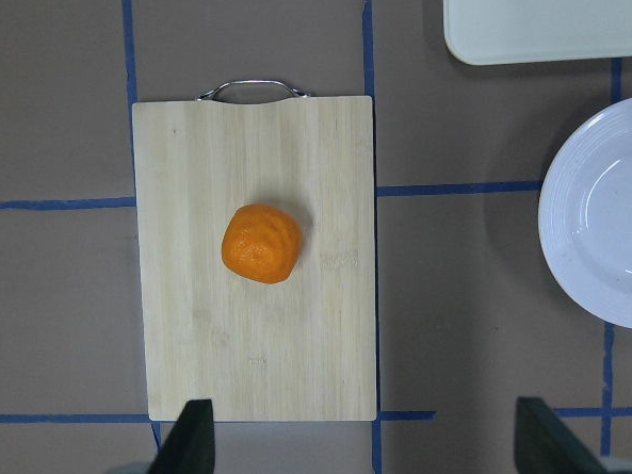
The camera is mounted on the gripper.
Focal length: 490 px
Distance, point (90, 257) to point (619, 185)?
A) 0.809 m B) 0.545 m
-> B
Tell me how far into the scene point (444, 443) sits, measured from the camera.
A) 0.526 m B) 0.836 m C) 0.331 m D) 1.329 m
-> A
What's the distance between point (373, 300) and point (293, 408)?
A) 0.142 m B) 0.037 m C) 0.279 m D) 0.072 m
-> A
